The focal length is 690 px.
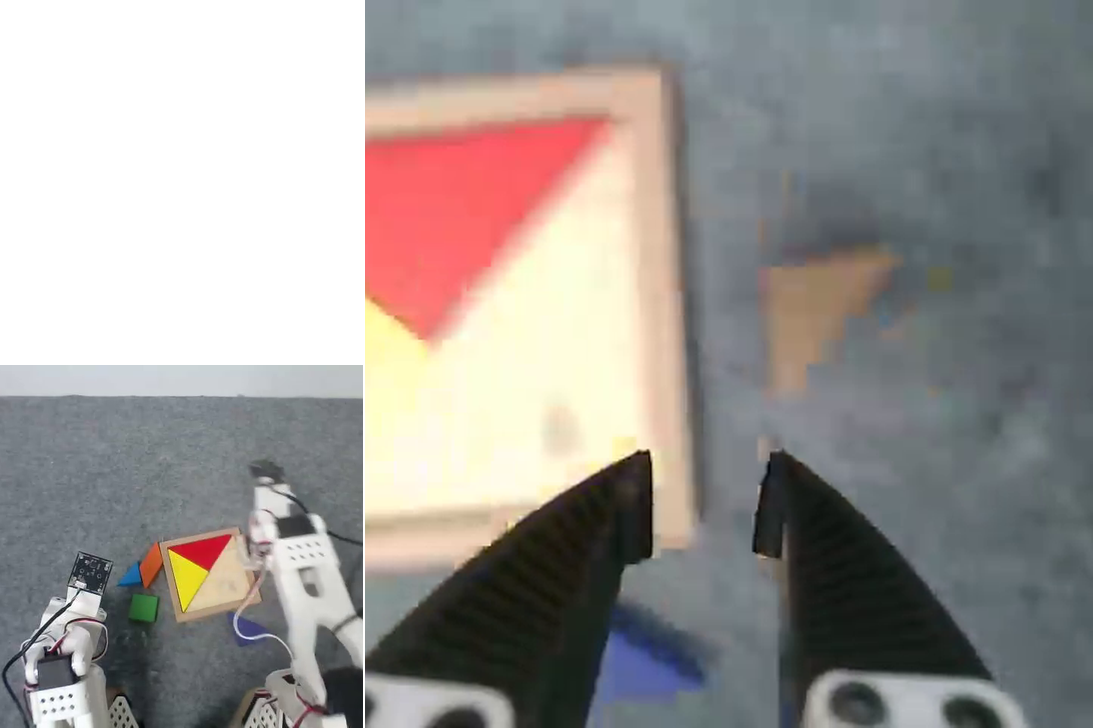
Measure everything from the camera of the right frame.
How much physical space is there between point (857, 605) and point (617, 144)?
12.4 cm

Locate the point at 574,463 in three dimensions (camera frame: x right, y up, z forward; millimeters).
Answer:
(-42, -27, 186)

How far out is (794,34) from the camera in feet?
0.54

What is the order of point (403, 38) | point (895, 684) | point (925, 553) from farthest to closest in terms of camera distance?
point (925, 553)
point (403, 38)
point (895, 684)

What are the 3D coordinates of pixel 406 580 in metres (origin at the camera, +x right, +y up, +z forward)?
(-0.092, -0.062, 0.193)

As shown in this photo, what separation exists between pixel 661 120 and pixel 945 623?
0.13 m

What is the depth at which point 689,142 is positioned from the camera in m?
0.17

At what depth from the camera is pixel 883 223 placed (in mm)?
176

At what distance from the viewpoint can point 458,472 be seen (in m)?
0.19

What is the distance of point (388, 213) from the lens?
171 mm

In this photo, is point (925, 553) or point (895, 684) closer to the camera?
point (895, 684)

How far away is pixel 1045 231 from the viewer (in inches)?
7.15

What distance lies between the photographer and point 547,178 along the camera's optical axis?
0.559 ft

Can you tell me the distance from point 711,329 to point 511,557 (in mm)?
100

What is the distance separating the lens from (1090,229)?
0.18 m

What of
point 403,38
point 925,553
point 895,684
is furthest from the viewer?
point 925,553

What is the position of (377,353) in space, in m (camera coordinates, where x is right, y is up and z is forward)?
(-0.094, 0.003, 0.178)

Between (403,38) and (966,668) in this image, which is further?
(403,38)

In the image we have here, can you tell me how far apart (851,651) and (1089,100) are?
146 millimetres

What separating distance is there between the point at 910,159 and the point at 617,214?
0.239ft

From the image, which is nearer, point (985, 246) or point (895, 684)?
point (895, 684)

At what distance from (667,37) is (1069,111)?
0.317 ft

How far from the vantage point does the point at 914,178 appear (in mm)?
172
